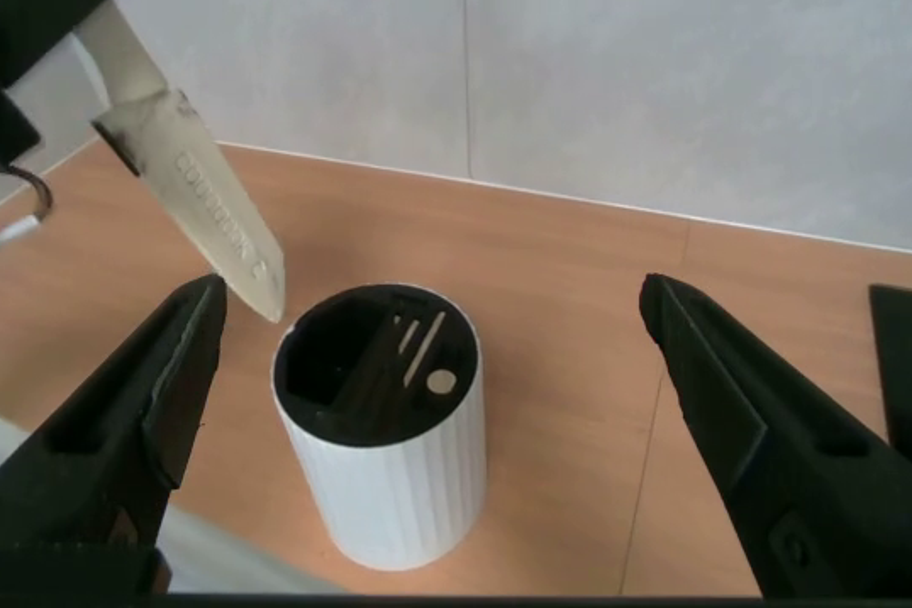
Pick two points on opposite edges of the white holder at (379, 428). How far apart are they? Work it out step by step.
Real size ≈ 24.2 cm
Opposite edges: (372, 285), (387, 570)
Apparent size = √((387 - 372)² + (570 - 285)²) = 285 px
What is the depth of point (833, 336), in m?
0.59
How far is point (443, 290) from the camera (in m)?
0.71
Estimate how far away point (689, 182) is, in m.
0.68
